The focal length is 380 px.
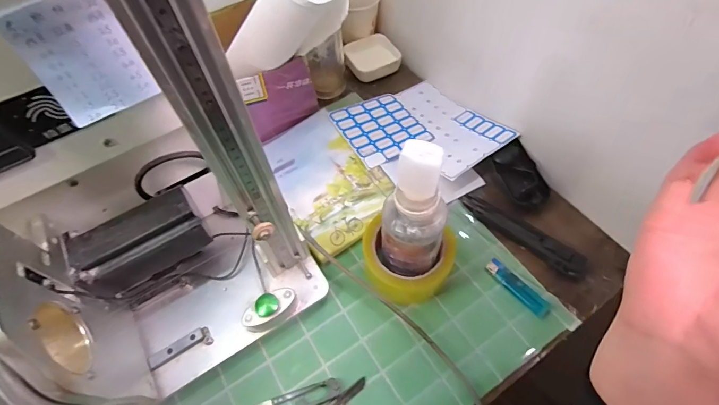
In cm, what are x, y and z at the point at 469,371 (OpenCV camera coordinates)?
(11.3, 17.4, 38.9)

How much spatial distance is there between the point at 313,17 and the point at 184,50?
29.3 centimetres

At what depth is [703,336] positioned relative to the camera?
19.6 cm

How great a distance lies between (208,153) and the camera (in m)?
0.26

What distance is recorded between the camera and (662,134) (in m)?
0.34

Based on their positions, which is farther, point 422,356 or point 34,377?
point 422,356

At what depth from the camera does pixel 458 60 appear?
55.2 centimetres

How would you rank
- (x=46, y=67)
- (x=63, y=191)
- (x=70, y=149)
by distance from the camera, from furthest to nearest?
(x=63, y=191)
(x=70, y=149)
(x=46, y=67)

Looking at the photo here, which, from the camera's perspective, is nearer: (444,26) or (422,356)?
(422,356)

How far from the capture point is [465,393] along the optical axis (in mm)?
378

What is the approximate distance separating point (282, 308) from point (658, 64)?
41.3 cm

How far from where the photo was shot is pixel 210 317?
16.49 inches

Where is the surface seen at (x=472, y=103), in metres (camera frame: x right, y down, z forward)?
(0.170, -0.148, 0.568)

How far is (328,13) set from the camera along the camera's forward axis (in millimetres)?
448

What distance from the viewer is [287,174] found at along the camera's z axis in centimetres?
52.5

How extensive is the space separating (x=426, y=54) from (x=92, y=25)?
1.581 ft

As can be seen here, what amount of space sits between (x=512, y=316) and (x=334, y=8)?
0.41 meters

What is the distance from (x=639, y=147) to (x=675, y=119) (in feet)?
0.13

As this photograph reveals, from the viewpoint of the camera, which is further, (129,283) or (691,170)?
(129,283)

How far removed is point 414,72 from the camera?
64.5 centimetres

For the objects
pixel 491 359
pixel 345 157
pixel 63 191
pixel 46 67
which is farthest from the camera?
pixel 345 157

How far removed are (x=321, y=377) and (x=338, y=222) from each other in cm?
17.7

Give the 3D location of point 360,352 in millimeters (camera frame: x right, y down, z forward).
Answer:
(1, 161, 407)
